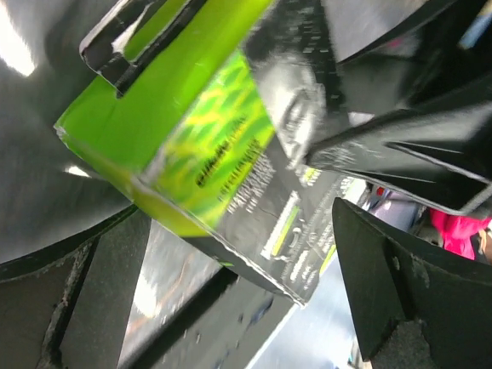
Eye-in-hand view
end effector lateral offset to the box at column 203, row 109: 1.0 cm to the left.
